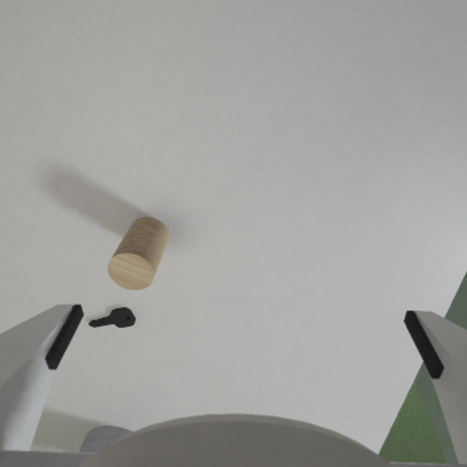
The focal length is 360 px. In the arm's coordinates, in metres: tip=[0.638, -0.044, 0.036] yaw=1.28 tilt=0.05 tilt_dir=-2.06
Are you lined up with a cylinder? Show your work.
Cylinder: pixel (139, 254)
Going straight down, the gripper lands at: (252, 155)
Offset right in the picture: about -0.070 m
Offset up in the picture: about -0.052 m
Picture right, in the arm's axes = (cos(yaw), sin(yaw)) = (cos(1.28), sin(1.28)) = (0.287, 0.958)
Picture up, in the arm's axes = (-sin(yaw), cos(yaw)) = (-0.958, 0.287)
Move = offset right * picture right + offset up * picture up = -0.070 * (0.287, 0.958) + (-0.052) * (-0.958, 0.287) = (0.030, -0.082) m
Target = tip + move = (0.638, -0.044) + (0.030, -0.082) = (0.668, -0.126) m
Length of the move = sqrt(0.030^2 + (-0.082)^2) = 0.087 m
Lined up (within 0.02 m)? 0.087 >= 0.02, so no
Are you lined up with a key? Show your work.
Key: pixel (116, 319)
Going straight down, the gripper lands at: (252, 155)
Offset right in the picture: about -0.115 m
Offset up in the picture: about -0.153 m
Picture right, in the arm's axes = (cos(yaw), sin(yaw)) = (cos(1.28), sin(1.28)) = (0.287, 0.958)
Picture up, in the arm's axes = (-sin(yaw), cos(yaw)) = (-0.958, 0.287)
Move = offset right * picture right + offset up * picture up = -0.115 * (0.287, 0.958) + (-0.153) * (-0.958, 0.287) = (0.114, -0.154) m
Target = tip + move = (0.638, -0.044) + (0.114, -0.154) = (0.752, -0.198) m
Length of the move = sqrt(0.114^2 + (-0.154)^2) = 0.192 m
Lined up (within 0.02 m)? 0.192 >= 0.02, so no
